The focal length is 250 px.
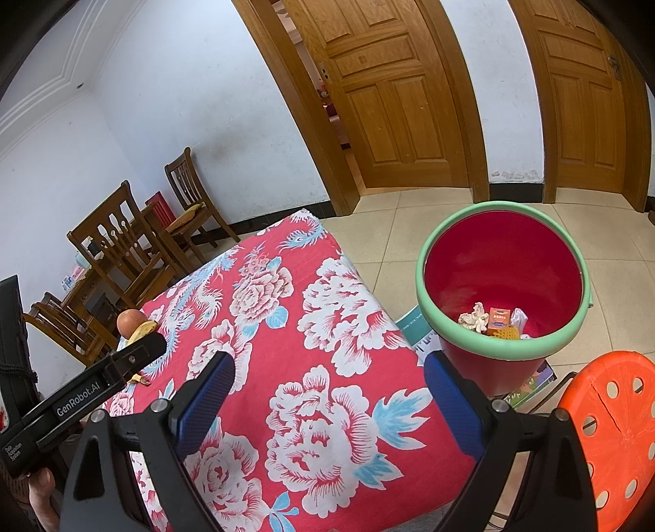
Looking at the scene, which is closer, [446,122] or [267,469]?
[267,469]

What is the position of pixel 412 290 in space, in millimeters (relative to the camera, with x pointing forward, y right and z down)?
(970, 339, 23)

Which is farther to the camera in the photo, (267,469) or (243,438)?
(243,438)

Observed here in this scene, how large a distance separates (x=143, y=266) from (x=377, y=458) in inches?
55.80

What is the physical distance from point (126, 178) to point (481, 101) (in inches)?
125.88

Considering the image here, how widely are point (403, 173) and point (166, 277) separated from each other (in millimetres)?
1603

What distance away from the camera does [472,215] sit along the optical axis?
0.33m

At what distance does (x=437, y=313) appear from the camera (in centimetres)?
24.6

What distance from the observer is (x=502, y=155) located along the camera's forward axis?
929mm

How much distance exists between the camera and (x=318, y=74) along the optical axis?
1.26 m

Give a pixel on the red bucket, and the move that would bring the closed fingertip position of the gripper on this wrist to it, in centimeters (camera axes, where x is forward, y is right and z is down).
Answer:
(504,348), offset (5.4, 16.0, 2.1)

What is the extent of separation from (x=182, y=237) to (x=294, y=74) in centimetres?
129.3

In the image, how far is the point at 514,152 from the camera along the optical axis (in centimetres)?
88.1

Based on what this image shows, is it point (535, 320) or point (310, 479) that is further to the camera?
point (535, 320)

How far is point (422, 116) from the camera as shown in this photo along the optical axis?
1.16 m

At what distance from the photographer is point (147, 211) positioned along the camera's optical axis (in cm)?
114.9

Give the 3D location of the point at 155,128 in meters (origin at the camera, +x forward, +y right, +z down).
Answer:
(1.417, -1.432, -1.303)

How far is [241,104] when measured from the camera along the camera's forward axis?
119.4 centimetres
